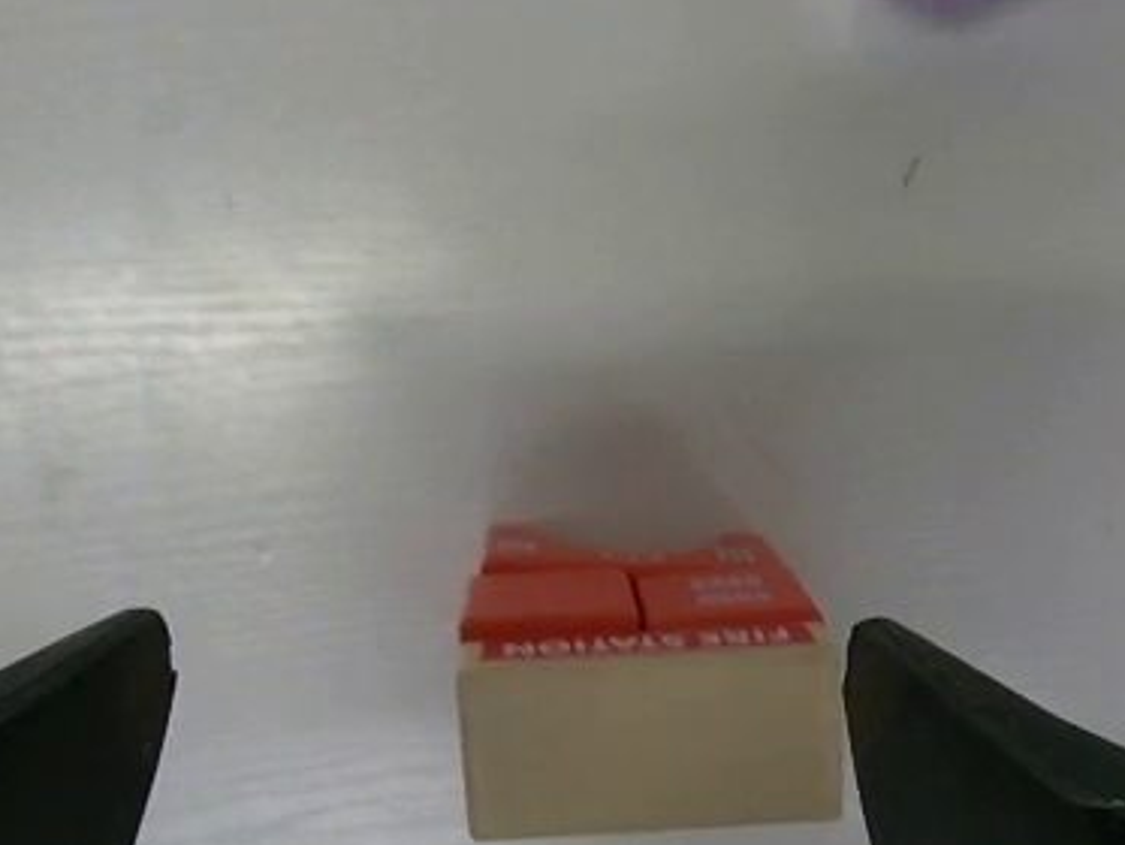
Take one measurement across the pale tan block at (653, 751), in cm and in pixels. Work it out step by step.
Real size ≈ 3.0 cm
Edge pixels: (647, 637), (657, 827)
Apparent size = sqrt((657 - 647)^2 + (827 - 637)^2) = 190 px
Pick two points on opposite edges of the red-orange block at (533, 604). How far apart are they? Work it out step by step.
Real size ≈ 2.8 cm
Edge pixels: (467, 608), (633, 600)
Apparent size = sqrt((633 - 467)^2 + (608 - 600)^2) = 166 px
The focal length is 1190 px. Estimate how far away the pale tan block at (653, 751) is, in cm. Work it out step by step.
Depth = focal length * real size / apparent size = 1190 * 3.0 / 190 = 18.8 cm
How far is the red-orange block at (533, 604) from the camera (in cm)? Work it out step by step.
Depth = focal length * real size / apparent size = 1190 * 2.8 / 166 = 20.1 cm
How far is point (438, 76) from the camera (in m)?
0.234
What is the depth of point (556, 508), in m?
0.251
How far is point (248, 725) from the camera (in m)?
0.261
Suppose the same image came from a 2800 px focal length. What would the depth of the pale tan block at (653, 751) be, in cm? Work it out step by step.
Depth = focal length * real size / apparent size = 2800 * 3.0 / 190 = 44.2 cm
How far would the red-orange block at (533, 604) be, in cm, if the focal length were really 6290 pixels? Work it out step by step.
Depth = focal length * real size / apparent size = 6290 * 2.8 / 166 = 106.1 cm
